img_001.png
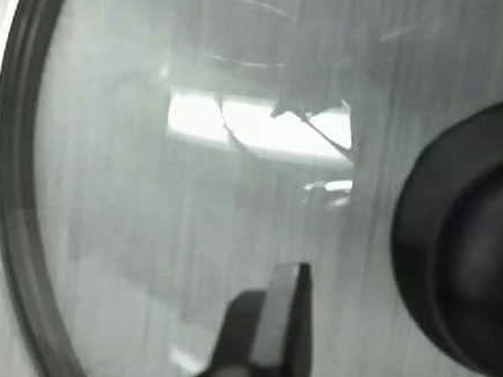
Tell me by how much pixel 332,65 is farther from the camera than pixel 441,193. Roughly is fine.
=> 4 cm
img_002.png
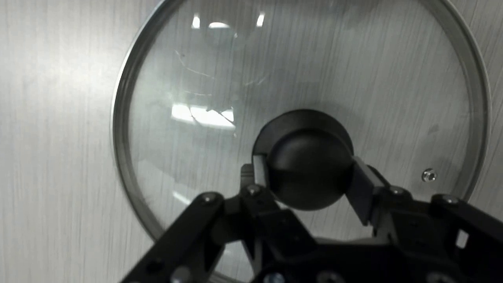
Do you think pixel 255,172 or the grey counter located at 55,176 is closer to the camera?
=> Pixel 255,172
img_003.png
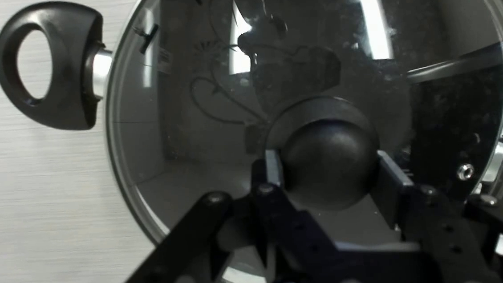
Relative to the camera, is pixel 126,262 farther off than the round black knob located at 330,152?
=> Yes
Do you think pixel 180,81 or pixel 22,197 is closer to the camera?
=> Pixel 180,81
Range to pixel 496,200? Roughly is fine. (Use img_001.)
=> 15 cm
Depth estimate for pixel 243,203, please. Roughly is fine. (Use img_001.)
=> 21 cm
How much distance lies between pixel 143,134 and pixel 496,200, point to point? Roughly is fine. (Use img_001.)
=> 9 cm
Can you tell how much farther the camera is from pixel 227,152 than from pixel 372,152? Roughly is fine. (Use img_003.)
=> 6 cm
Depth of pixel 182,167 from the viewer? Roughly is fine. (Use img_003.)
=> 21 cm
